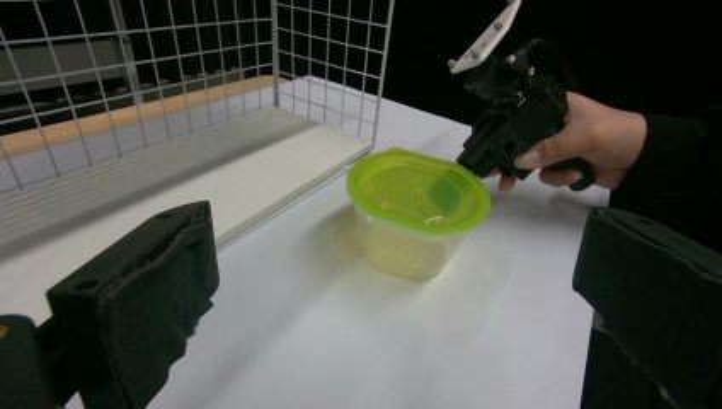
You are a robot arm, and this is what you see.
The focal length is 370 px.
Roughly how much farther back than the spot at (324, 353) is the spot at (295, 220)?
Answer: about 10.1 cm
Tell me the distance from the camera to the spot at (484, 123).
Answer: about 34.7 cm
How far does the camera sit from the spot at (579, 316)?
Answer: about 26.7 cm
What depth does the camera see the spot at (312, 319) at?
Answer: about 24.0 cm
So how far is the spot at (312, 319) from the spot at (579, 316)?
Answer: about 19.2 cm
